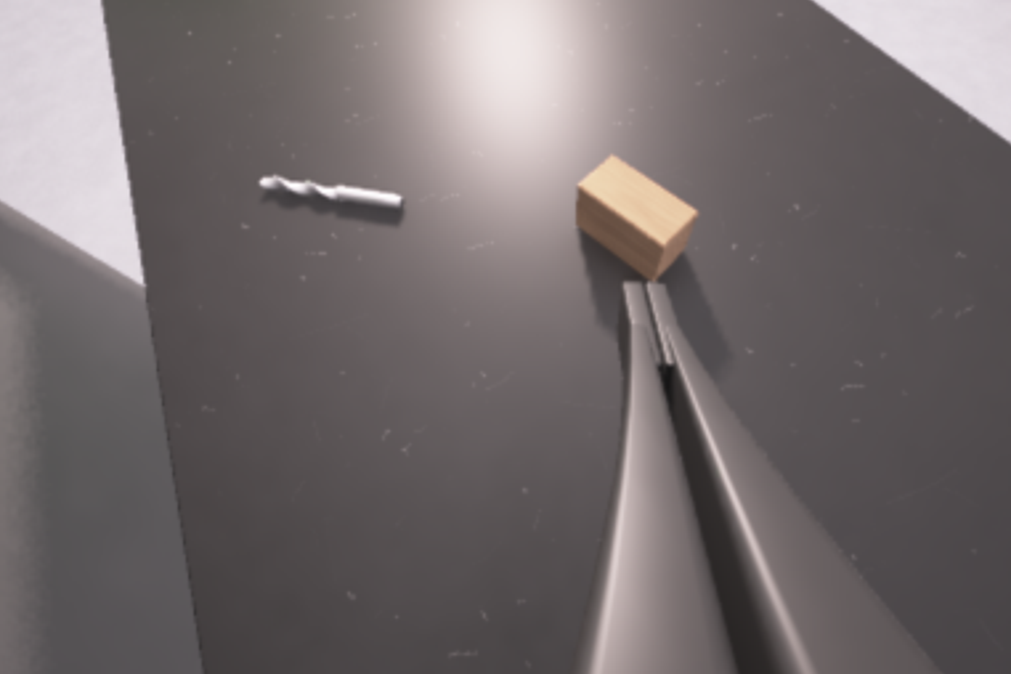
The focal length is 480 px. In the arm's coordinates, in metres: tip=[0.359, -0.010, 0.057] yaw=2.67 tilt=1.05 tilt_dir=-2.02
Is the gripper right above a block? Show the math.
Block: at (632, 216)
Spot straight below the gripper: (610, 406)
Gap right in the image: about 0.012 m
Gap up in the image: about 0.087 m
Image right, in the arm's axes = (cos(yaw), sin(yaw)) = (cos(2.67), sin(2.67)) = (-0.891, 0.454)
Image up, in the arm's axes = (-sin(yaw), cos(yaw)) = (-0.454, -0.891)
Move = gap right * image right + gap up * image up = 0.012 * (-0.891, 0.454) + 0.087 * (-0.454, -0.891) = (-0.050, -0.072) m
New position = tip + move = (0.359, -0.010) + (-0.050, -0.072) = (0.309, -0.082) m
Length of the move = sqrt((-0.050)^2 + (-0.072)^2) = 0.088 m
Lined up (within 0.02 m)? 0.088 >= 0.02, so no
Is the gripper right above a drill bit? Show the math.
Drill bit: at (335, 195)
Spot straight below the gripper: (610, 406)
Gap right in the image: about -0.164 m
Gap up in the image: about 0.123 m
Image right, in the arm's axes = (cos(yaw), sin(yaw)) = (cos(2.67), sin(2.67)) = (-0.891, 0.454)
Image up, in the arm's axes = (-sin(yaw), cos(yaw)) = (-0.454, -0.891)
Move = gap right * image right + gap up * image up = -0.164 * (-0.891, 0.454) + 0.123 * (-0.454, -0.891) = (0.090, -0.184) m
New position = tip + move = (0.359, -0.010) + (0.090, -0.184) = (0.449, -0.194) m
Length of the move = sqrt(0.090^2 + (-0.184)^2) = 0.205 m
Lined up (within 0.02 m)? 0.205 >= 0.02, so no
